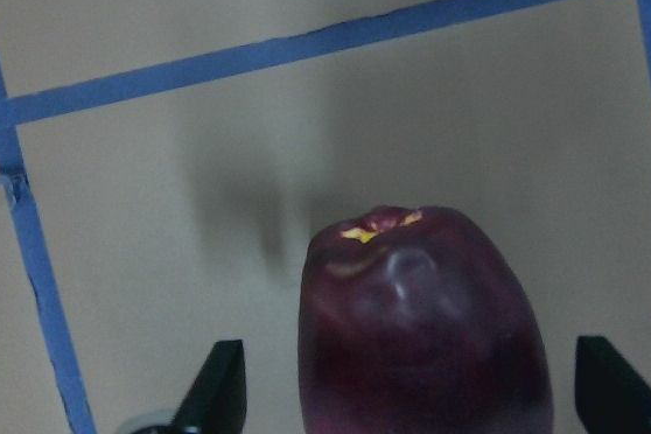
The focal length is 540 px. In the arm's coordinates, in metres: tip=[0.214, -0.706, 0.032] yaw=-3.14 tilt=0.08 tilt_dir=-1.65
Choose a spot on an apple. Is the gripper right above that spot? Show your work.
Apple: pixel (422, 330)
Spot straight below the gripper: (406, 350)
Error right in the picture ≈ 0.004 m
Error up in the picture ≈ 0.008 m
Picture right, in the arm's axes = (cos(yaw), sin(yaw)) = (cos(-3.14), sin(-3.14)) = (-1.000, -0.002)
Picture up, in the arm's axes = (-sin(yaw), cos(yaw)) = (0.002, -1.000)
Move = error right × picture right + error up × picture up = 0.004 × (-1.000, -0.002) + 0.008 × (0.002, -1.000) = (-0.004, -0.008) m
Target = tip + move = (0.214, -0.706) + (-0.004, -0.008) = (0.210, -0.714) m
Distance to move = √((-0.004)² + (-0.008)²) = 0.009 m
Lined up (within 0.02 m)? 0.009 < 0.02, so yes
